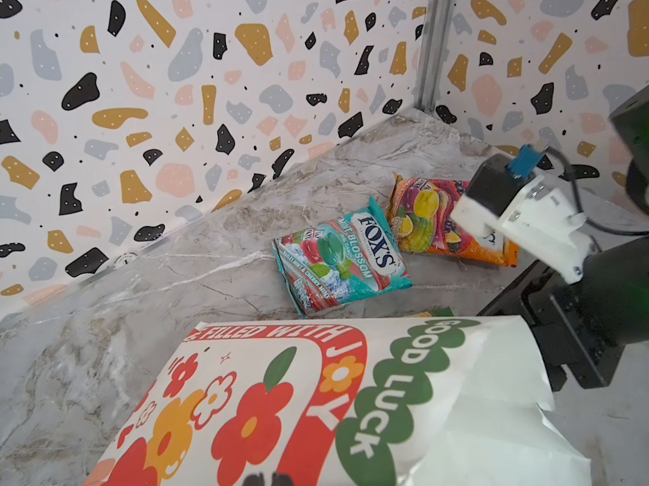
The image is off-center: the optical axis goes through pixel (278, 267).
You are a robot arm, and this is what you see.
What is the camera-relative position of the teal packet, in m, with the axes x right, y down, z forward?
(0.081, -0.033, 0.442)
